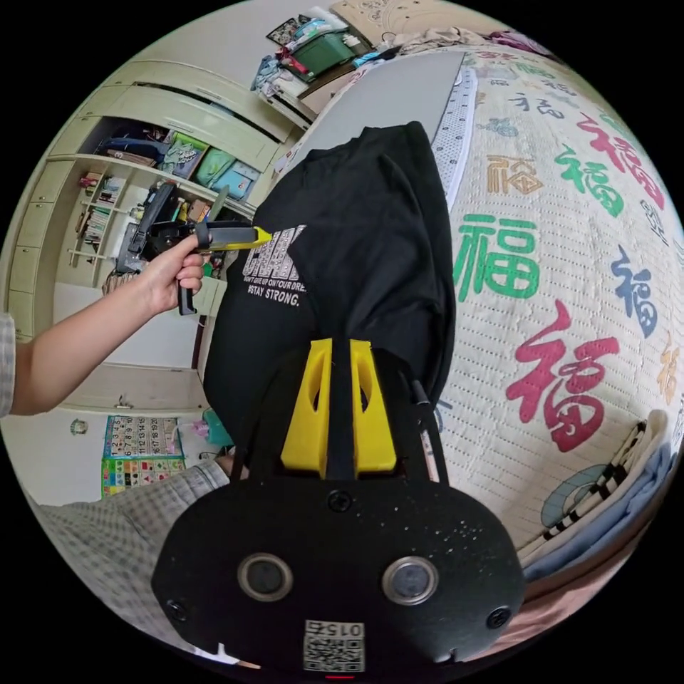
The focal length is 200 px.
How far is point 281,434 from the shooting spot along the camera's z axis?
0.067m

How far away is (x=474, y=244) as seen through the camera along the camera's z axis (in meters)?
0.178

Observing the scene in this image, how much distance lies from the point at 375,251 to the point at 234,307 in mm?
408

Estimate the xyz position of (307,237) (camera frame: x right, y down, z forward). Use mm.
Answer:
(-65, -190, 314)

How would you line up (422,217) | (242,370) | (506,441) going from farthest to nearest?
1. (242,370)
2. (422,217)
3. (506,441)

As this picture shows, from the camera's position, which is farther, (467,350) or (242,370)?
(242,370)

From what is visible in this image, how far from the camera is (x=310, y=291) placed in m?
0.298

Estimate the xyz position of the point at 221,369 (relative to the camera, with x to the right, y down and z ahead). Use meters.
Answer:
(-0.350, 0.060, 0.506)

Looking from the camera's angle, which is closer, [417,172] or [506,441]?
[506,441]

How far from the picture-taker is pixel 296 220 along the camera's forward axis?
1.164 ft

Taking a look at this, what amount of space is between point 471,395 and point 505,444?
0.060 meters

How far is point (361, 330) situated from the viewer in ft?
0.770

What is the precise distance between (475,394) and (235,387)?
0.482 m

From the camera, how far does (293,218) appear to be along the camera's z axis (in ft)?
1.189

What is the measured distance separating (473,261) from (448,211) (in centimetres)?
6.9

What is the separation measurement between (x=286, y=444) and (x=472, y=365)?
18.2 cm

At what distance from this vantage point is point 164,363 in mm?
2185

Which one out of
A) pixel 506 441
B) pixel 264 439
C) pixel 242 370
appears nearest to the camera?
pixel 264 439

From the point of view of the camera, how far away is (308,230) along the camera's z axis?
317mm

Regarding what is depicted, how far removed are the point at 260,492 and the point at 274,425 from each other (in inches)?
1.08

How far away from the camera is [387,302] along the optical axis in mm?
219

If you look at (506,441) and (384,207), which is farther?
(384,207)

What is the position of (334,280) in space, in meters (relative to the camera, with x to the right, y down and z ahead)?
(-0.015, -0.093, 0.269)
